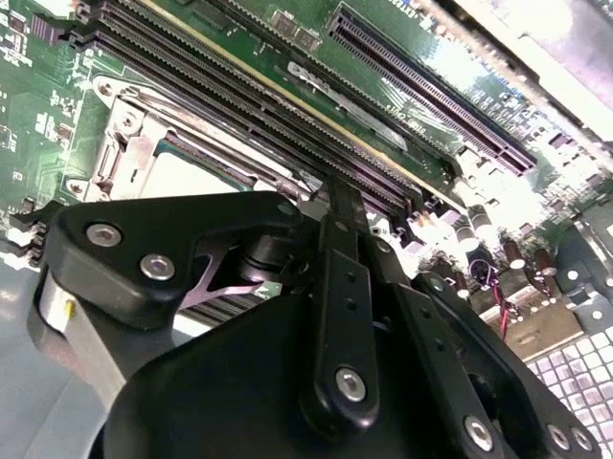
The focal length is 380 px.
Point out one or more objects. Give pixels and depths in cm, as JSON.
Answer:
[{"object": "cpu", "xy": [192, 176], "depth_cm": 15.7}]

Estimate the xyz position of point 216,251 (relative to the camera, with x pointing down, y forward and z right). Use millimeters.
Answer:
(7, 99, -23)

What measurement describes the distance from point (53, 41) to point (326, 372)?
4.95 inches

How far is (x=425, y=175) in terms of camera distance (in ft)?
0.41

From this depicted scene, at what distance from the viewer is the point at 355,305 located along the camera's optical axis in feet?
0.28

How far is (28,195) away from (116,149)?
6.5 centimetres

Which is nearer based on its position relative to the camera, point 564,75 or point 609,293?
point 564,75

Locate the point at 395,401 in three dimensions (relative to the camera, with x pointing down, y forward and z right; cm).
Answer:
(3.5, 7.6, 1.8)

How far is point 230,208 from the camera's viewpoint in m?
0.10

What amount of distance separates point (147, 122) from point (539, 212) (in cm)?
16.7

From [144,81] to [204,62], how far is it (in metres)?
0.03

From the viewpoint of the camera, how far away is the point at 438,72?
13.0cm

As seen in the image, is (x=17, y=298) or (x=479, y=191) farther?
(x=17, y=298)

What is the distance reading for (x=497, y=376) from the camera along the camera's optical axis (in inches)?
3.78

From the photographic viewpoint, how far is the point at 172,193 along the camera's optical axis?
164 millimetres

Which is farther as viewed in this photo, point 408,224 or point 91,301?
point 408,224

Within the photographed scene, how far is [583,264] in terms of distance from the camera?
0.16m

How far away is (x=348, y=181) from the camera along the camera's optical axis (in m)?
0.16
